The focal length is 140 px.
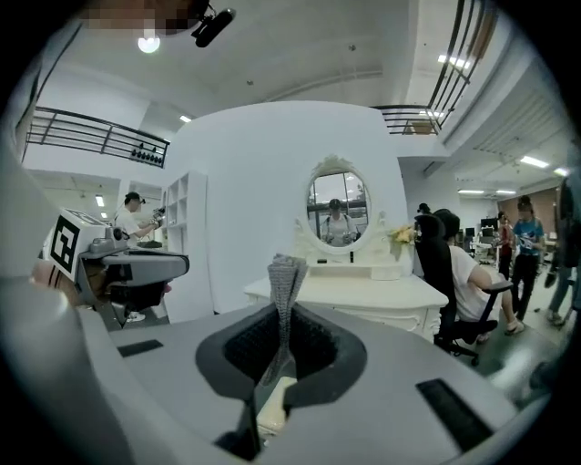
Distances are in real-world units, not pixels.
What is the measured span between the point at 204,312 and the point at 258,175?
1706 millimetres

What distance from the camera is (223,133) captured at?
1.467 metres

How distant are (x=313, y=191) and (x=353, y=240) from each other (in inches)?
18.88

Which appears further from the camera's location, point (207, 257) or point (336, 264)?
point (207, 257)

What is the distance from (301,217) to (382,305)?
2.495 feet

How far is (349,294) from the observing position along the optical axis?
587 millimetres

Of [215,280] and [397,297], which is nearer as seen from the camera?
[397,297]

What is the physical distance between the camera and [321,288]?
0.690 meters

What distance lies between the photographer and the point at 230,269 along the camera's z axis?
1346mm

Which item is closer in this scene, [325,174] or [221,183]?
[325,174]

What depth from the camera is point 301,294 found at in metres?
0.628

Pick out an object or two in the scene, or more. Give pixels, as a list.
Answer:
- cloth (284, 283)

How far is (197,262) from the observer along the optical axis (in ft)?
4.636

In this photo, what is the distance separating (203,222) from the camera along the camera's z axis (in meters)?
1.514

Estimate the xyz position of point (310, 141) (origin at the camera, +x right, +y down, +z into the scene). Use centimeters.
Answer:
(17.3, -76.3, 103.5)

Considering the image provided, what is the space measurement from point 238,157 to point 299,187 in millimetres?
833

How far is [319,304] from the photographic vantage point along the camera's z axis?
1.817ft

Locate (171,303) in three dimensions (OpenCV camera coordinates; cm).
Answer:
(-124.6, 73.7, 107.2)
